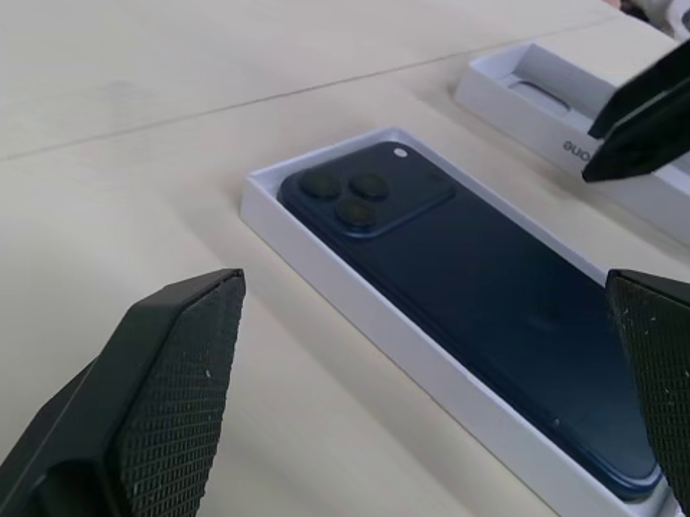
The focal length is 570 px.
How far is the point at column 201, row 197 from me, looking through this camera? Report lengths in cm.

21.4 cm

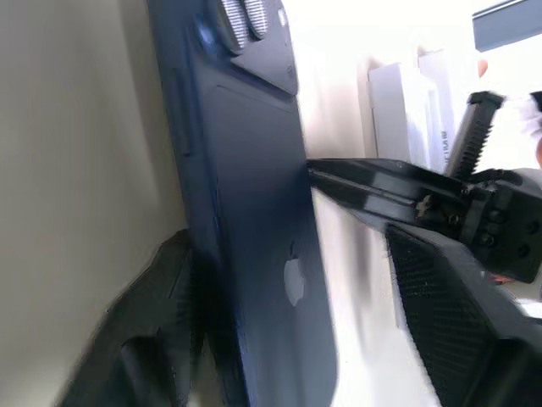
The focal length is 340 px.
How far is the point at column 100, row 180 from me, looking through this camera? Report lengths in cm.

7.2 cm

